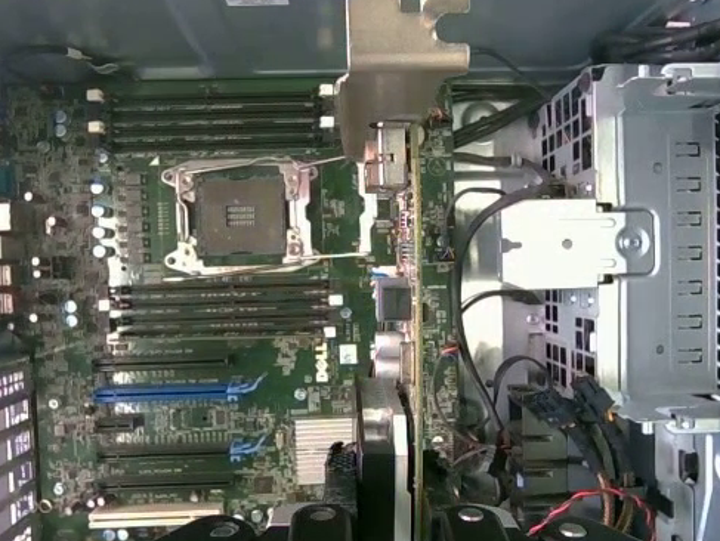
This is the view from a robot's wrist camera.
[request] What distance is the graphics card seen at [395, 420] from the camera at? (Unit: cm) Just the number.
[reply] 13.4
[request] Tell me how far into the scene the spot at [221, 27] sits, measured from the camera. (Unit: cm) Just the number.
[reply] 31.4
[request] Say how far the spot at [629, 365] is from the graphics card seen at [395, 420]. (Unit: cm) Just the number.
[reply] 23.2
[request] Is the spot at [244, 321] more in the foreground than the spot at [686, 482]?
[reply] no
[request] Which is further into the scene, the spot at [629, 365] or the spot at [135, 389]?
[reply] spot at [135, 389]
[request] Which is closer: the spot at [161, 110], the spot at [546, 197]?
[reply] spot at [546, 197]
